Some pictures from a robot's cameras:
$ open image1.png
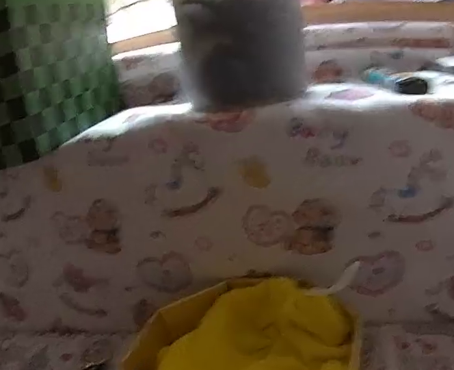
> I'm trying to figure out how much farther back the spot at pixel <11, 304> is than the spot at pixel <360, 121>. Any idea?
About 10.0 centimeters.
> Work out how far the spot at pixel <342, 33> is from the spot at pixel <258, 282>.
My estimate is 19.6 centimeters.
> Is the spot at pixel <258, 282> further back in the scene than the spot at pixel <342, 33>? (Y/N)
N
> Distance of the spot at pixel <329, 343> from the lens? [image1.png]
Approximately 20.5 centimeters.
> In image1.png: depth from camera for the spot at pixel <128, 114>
Close to 28.8 centimeters.
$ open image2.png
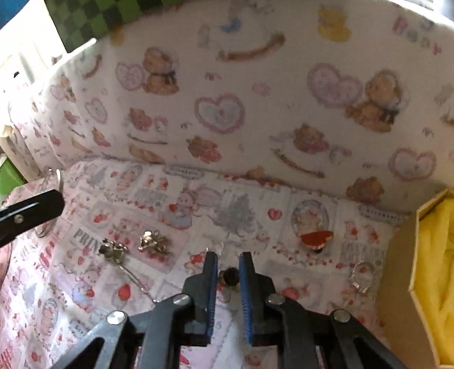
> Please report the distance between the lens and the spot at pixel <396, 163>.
10.3 centimeters, roughly.
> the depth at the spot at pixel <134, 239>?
About 15.2 centimeters from the camera.
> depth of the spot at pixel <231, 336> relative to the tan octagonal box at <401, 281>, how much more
2.6 centimeters farther.
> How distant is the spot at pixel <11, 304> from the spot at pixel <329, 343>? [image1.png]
Around 25.7 centimeters.
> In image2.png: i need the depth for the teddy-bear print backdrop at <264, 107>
About 12.0 centimeters from the camera.
